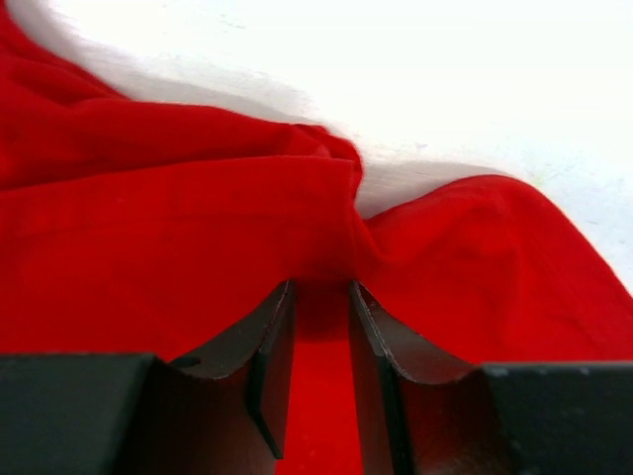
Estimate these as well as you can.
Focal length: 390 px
Comparing how far the point at (447, 152) and the point at (264, 34) are from the camera, the nearer is the point at (264, 34).
From the viewpoint of this photo, the point at (587, 39) is 6.6 inches away.
The real-world distance between the point at (482, 297) and the point at (576, 352) is approximately 2.9 inches.
From the viewpoint of this photo, the point at (482, 297) is 7.9 inches away.
The actual distance between the point at (447, 152) and the point at (280, 115) is close to 3.1 inches.
